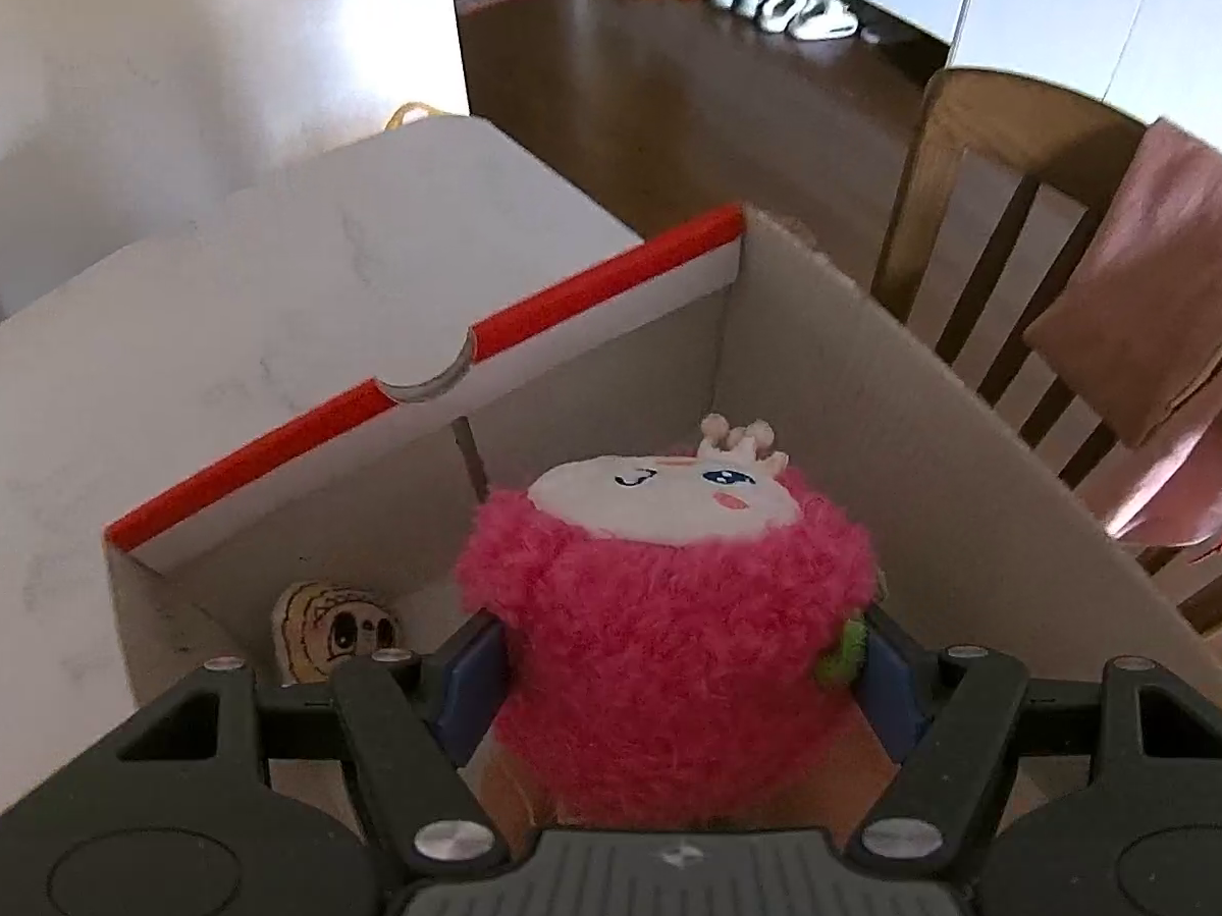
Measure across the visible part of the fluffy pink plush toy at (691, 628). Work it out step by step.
Real span ≈ 6.9 cm
Endpoints: (512, 688), (875, 567)
Span in the image = √((875 − 512)² + (688 − 567)²) = 383 px
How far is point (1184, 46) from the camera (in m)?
1.18
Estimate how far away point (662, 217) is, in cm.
149.1
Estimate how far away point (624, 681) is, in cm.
11.9
